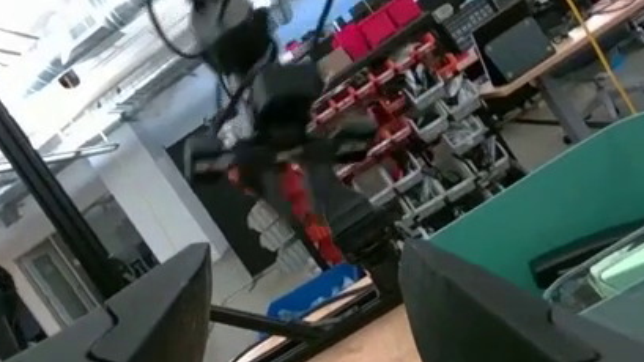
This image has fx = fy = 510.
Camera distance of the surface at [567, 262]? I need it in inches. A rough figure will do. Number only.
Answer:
20
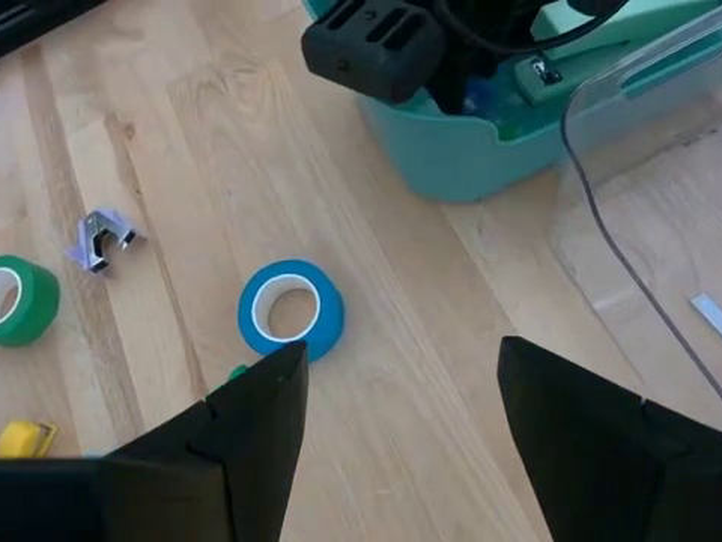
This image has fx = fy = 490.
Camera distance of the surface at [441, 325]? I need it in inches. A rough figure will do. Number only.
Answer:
12
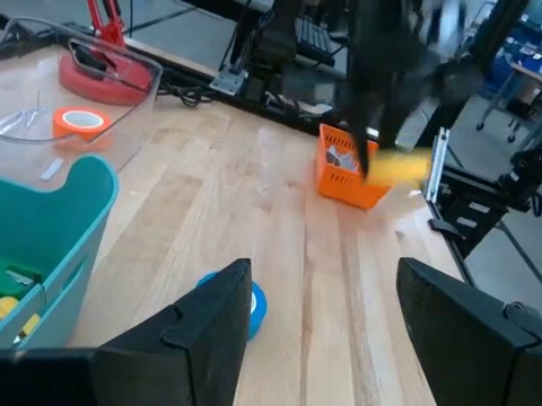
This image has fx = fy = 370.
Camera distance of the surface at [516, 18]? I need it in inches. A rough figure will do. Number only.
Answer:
22
